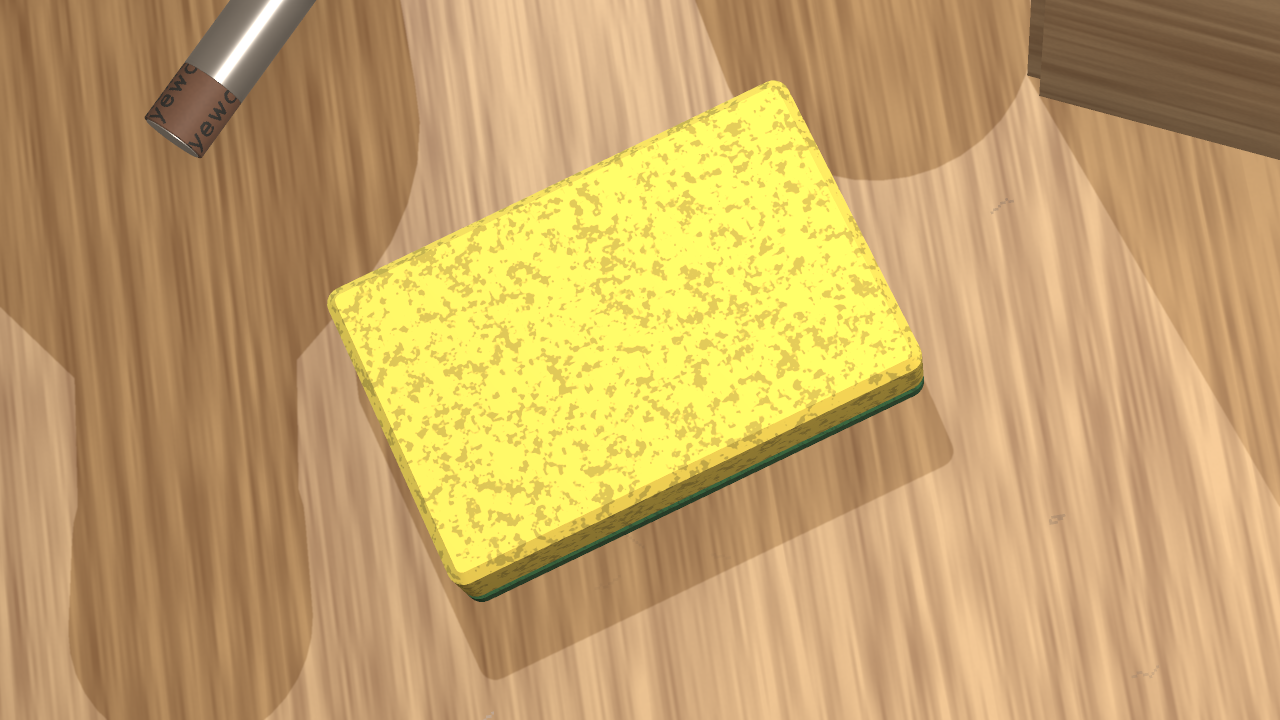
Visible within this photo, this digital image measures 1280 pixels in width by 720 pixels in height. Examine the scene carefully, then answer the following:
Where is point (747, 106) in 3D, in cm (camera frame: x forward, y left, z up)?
(56.4, -2.1, 4.9)

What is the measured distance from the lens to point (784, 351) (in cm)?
55.2

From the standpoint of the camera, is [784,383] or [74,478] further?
[74,478]

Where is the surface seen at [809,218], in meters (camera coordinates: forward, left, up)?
(0.557, -0.033, 0.027)

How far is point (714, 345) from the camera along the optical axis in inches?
21.79

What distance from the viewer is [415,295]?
0.563m

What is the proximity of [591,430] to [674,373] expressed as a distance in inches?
0.76

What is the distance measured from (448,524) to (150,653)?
7.2 cm

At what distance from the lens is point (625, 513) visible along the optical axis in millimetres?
554

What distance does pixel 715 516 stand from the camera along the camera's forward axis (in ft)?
1.873

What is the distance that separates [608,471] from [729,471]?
25mm

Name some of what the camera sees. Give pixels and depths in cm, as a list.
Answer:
- sponge (626,342): 55.6 cm

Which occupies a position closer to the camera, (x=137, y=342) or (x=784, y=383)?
(x=784, y=383)

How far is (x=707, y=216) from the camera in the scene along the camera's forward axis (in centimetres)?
56.0

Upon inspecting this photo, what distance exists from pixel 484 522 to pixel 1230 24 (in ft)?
0.546

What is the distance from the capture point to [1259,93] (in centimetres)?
54.2

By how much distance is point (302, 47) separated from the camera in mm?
604
